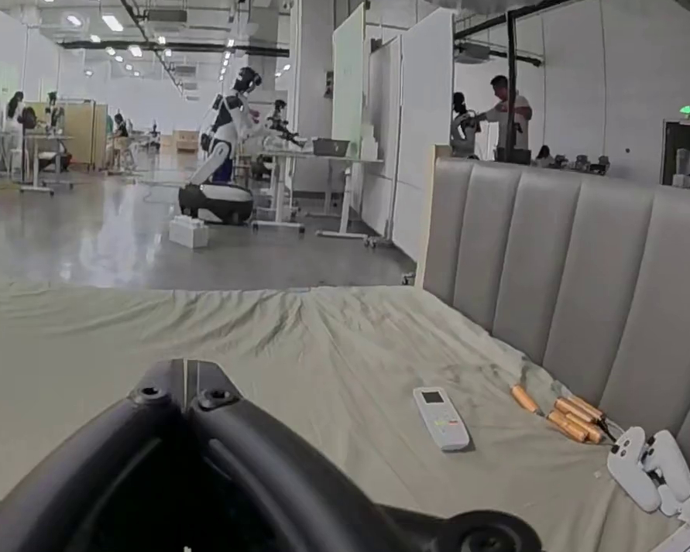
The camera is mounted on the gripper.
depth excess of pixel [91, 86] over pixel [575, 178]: 4.91 m
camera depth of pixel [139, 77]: 5.81 m
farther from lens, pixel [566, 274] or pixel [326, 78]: pixel [326, 78]
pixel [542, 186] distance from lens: 0.79 m
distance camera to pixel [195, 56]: 6.06 m
